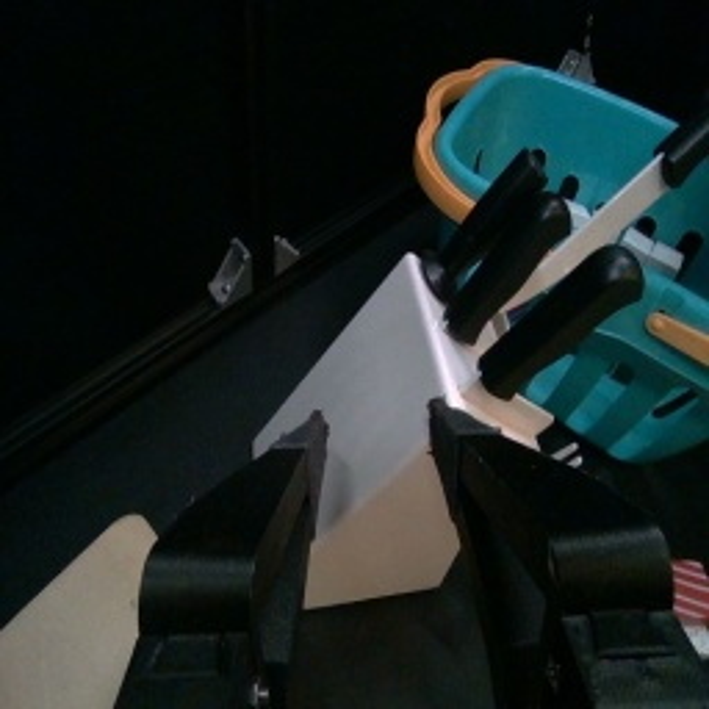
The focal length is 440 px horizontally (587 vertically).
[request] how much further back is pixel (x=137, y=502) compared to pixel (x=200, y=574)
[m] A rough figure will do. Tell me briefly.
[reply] Depth difference is 0.16 metres.
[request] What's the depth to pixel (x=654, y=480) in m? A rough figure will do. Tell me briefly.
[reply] About 0.27 metres.
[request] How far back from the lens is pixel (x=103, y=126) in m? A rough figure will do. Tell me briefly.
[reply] Estimated at 0.20 metres.
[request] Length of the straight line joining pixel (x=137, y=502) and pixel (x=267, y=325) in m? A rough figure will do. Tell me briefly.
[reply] Around 0.12 metres.
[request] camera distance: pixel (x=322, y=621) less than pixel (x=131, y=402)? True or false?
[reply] True
